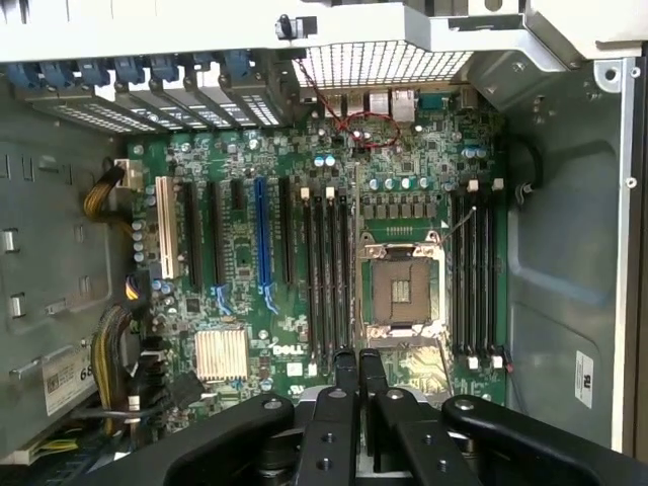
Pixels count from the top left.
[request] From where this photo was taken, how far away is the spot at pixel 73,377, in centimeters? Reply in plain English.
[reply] In camera coordinates, the spot at pixel 73,377 has a depth of 27.9 cm.
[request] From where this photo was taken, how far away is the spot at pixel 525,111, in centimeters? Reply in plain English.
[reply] In camera coordinates, the spot at pixel 525,111 has a depth of 28.5 cm.
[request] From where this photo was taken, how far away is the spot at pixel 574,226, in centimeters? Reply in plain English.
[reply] In camera coordinates, the spot at pixel 574,226 has a depth of 23.6 cm.
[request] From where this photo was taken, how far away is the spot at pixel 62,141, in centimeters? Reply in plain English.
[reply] In camera coordinates, the spot at pixel 62,141 has a depth of 27.3 cm.
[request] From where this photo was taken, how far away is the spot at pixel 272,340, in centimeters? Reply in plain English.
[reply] In camera coordinates, the spot at pixel 272,340 has a depth of 35.3 cm.
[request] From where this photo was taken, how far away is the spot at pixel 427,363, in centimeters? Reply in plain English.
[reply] In camera coordinates, the spot at pixel 427,363 has a depth of 34.8 cm.
